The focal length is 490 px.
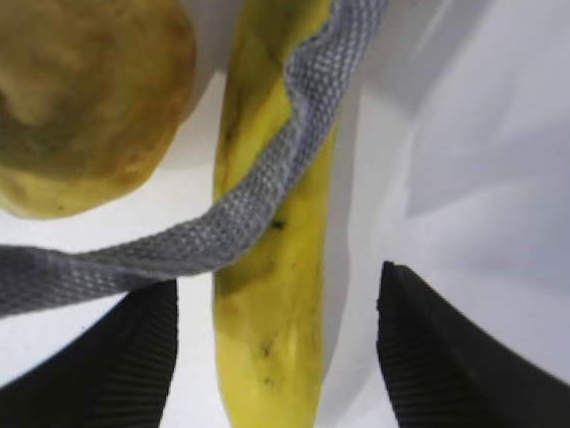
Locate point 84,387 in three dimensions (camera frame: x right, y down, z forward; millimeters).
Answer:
(-29, 25, 72)

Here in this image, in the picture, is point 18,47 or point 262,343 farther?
point 262,343

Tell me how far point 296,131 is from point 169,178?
0.217 feet

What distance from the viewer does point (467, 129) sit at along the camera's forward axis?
5.92 inches

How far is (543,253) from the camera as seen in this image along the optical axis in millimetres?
155

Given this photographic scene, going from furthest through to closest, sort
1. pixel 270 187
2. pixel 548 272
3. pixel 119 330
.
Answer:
pixel 548 272, pixel 270 187, pixel 119 330

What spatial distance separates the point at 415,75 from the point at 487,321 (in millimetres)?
82

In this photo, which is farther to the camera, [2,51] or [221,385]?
[221,385]

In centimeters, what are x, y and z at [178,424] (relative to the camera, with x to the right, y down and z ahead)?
(-4.0, 7.8, 18.8)

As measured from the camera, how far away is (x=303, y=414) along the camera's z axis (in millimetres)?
147

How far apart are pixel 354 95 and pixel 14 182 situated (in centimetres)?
9.7

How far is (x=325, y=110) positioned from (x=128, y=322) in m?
0.063

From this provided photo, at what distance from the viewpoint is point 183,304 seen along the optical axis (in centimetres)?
17.8

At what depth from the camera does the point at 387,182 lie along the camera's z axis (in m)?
0.157

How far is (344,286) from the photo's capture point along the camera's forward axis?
0.167 meters

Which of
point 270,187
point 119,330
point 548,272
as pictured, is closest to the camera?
point 119,330

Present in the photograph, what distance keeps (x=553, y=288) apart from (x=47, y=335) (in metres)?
0.177

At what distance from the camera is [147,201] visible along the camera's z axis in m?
0.170

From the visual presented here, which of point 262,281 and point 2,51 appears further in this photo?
point 262,281

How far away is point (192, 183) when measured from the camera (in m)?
0.166

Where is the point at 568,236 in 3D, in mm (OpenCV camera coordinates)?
(86, 7, 153)

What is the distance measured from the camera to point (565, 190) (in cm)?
15.0

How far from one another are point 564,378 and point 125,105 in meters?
0.157
